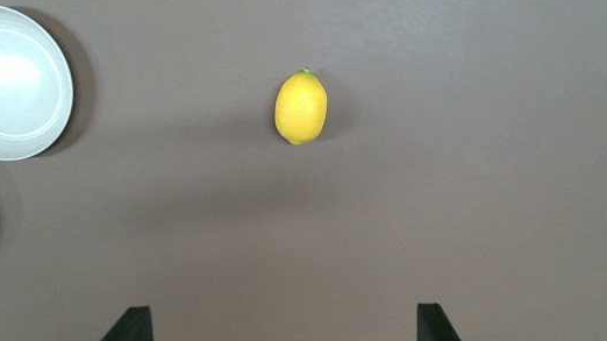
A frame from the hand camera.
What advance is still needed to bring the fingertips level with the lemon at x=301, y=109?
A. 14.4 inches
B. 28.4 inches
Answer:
A
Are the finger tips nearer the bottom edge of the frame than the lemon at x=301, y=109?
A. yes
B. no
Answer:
A
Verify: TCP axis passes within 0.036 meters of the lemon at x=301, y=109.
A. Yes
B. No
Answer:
B
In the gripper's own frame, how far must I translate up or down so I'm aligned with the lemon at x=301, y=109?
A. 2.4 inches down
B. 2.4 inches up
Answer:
B
